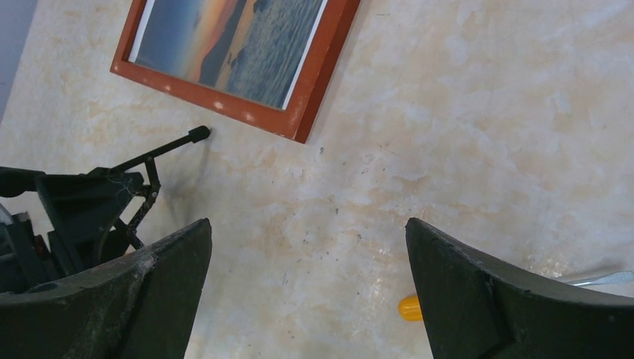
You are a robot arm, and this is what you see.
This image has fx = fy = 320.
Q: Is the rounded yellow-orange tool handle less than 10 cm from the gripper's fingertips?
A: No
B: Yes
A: A
